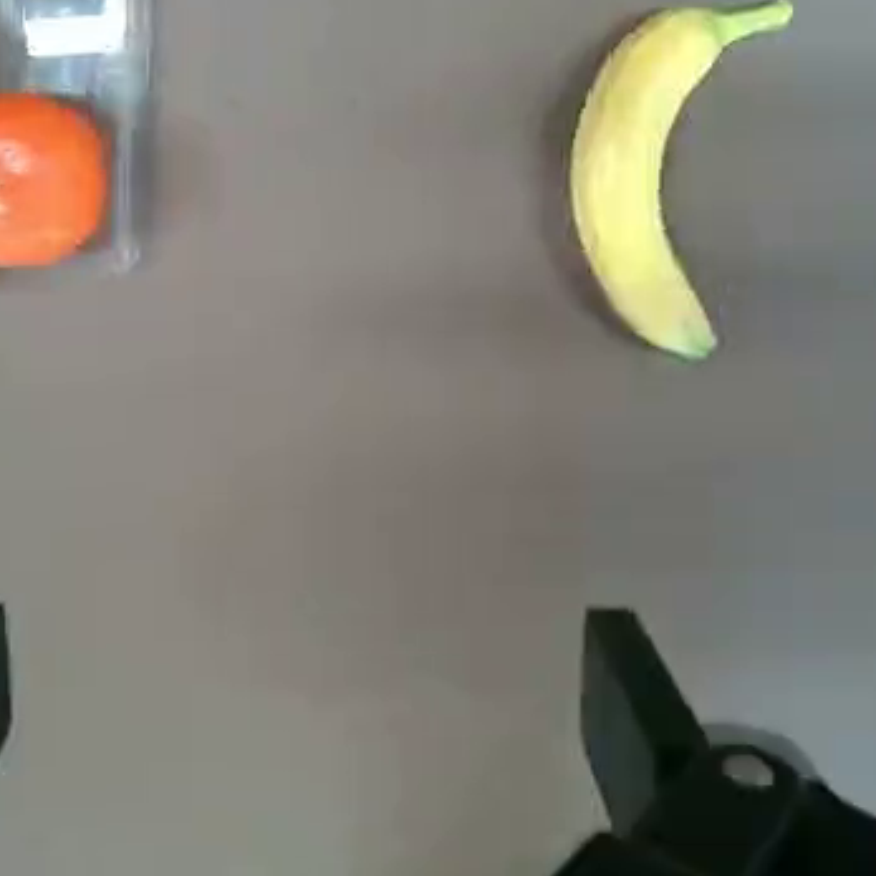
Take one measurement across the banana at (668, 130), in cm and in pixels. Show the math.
Physical size: about 14.8 cm
Edges: (624, 323), (697, 9)
Size in pixels = sqrt((697 - 624)^2 + (323 - 9)^2) = 322 px
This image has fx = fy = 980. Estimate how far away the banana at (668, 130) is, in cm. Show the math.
Distance = focal length * physical size / size in pixels = 980 * 14.8 / 322 = 45.0 cm
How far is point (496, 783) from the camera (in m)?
0.56
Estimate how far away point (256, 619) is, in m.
0.54
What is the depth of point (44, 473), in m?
0.52
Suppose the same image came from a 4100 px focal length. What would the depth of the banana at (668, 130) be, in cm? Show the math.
Distance = focal length * physical size / size in pixels = 4100 * 14.8 / 322 = 188.4 cm
